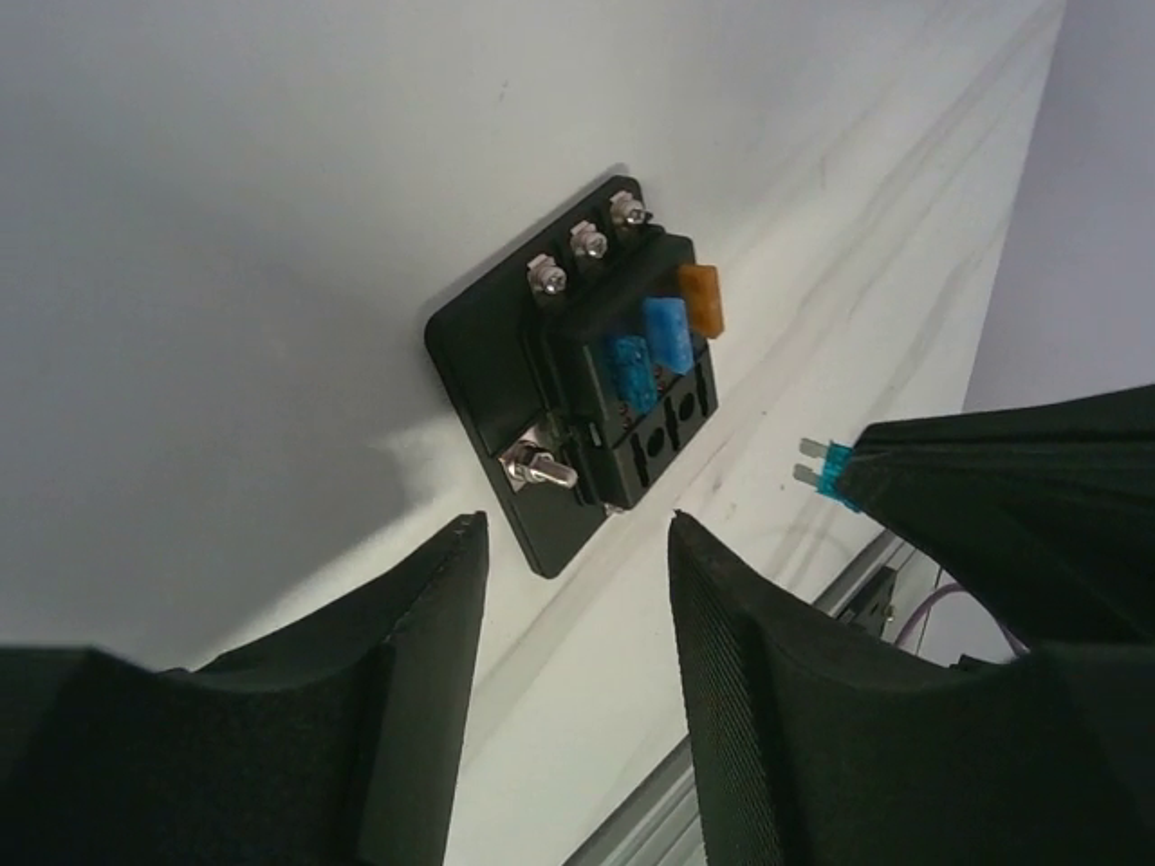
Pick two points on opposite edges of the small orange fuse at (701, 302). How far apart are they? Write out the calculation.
Physical size ~ 1.9 cm
Opposite edges: (695, 263), (708, 338)
Size in the image = sqrt((708 - 695)**2 + (338 - 263)**2) = 76 px
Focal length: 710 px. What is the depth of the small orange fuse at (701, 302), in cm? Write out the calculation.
Depth = focal length * physical size / size in the image = 710 * 1.9 / 76 = 17.8 cm
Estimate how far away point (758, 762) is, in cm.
7.3
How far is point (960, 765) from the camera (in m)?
0.04
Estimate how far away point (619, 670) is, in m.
0.25
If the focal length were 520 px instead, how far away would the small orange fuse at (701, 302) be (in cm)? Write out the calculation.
Depth = focal length * physical size / size in the image = 520 * 1.9 / 76 = 13.0 cm
